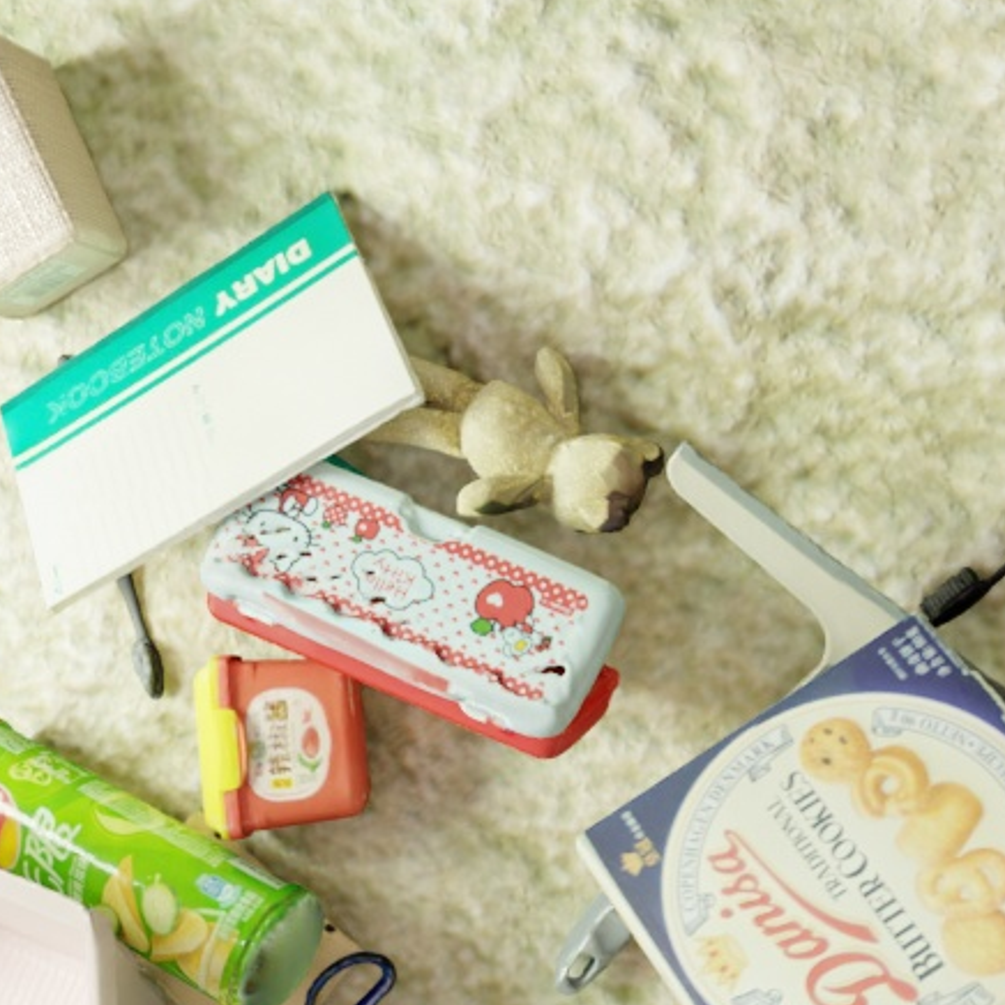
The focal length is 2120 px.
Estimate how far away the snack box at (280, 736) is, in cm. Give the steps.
Edges: (233, 655), (233, 841)
True size ≈ 9.2 cm
Apparent size = 841 - 655 = 186 px
Depth = focal length × true size / apparent size = 2120 × 9.2 / 186 = 104.9 cm
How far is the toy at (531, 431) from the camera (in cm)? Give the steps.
Edges: (366, 439), (650, 440)
True size ≈ 13.6 cm
Apparent size = √((650 - 366)² + (440 - 439)²) = 284 px
Depth = focal length × true size / apparent size = 2120 × 13.6 / 284 = 101.5 cm
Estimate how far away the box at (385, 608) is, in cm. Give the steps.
Edges: (227, 520), (616, 688)
True size ≈ 19.9 cm
Apparent size = √((616 - 227)² + (688 - 520)²) = 424 px
Depth = focal length × true size / apparent size = 2120 × 19.9 / 424 = 99.5 cm
